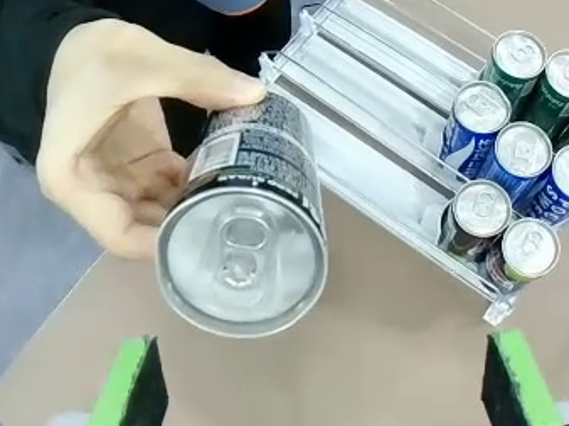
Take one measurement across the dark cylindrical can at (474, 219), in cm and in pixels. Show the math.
True size ≈ 4.8 cm
Edges: (451, 204), (497, 235)
Apparent size = sqrt((497 - 451)^2 + (235 - 204)^2) = 55 px
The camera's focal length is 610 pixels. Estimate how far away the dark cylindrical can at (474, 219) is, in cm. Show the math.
Distance from the camera = focal length * true size / apparent size = 610 * 4.8 / 55 = 53.2 cm
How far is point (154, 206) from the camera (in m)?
0.275
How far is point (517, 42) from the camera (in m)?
0.545
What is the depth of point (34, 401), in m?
0.582
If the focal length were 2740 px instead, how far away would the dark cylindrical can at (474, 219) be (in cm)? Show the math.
Distance from the camera = focal length * true size / apparent size = 2740 * 4.8 / 55 = 239.1 cm
